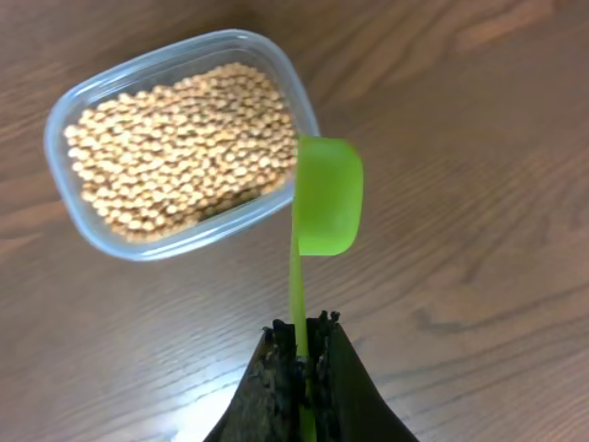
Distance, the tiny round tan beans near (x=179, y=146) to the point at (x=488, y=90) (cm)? 26.3
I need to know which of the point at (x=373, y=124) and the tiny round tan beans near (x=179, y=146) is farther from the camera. point at (x=373, y=124)
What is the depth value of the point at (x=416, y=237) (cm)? 33.2
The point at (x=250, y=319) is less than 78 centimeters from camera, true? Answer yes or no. yes
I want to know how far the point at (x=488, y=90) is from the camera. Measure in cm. 34.1
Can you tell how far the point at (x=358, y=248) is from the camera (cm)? 32.7
